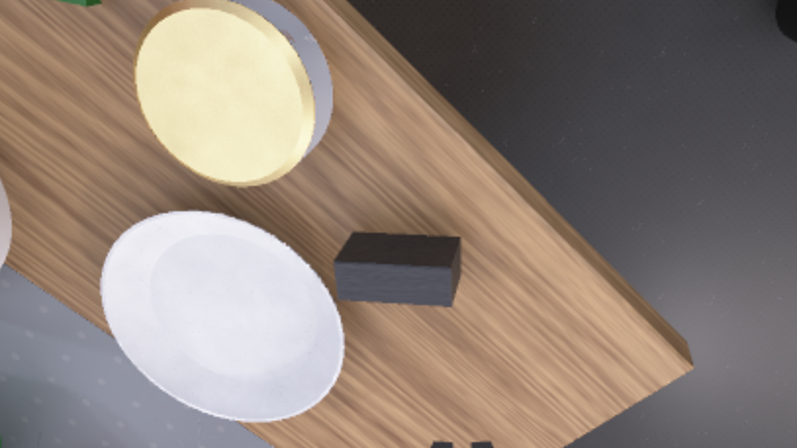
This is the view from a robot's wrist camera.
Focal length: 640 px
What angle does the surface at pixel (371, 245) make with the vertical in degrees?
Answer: 0
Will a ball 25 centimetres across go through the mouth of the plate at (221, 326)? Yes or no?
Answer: no
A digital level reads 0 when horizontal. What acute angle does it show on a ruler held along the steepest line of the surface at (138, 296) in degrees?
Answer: 29
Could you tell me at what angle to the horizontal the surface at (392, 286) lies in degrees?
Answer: 0
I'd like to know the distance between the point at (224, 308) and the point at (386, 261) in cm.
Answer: 12
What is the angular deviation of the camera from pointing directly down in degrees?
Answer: 29
